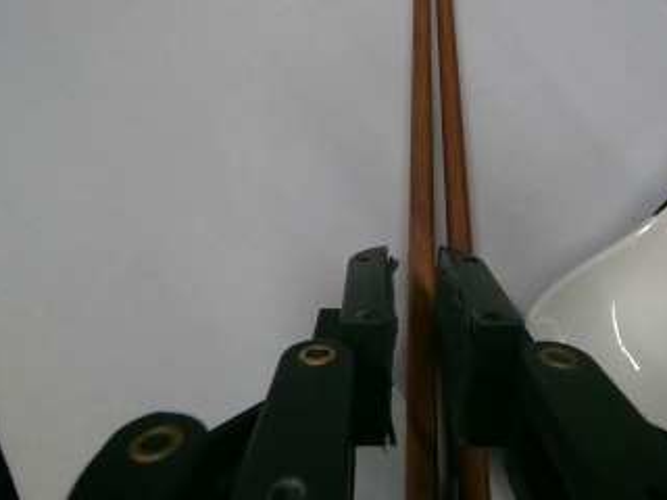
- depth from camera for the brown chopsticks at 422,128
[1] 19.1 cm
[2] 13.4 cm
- 2
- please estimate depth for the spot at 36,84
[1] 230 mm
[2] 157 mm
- 2
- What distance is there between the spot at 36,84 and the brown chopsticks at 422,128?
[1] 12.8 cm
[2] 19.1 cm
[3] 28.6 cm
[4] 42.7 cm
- 1
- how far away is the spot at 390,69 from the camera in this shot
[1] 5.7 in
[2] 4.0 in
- 1
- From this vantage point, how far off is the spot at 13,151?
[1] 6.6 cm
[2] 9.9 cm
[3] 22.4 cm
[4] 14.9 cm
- 4
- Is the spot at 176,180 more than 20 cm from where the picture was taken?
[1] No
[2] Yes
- 1
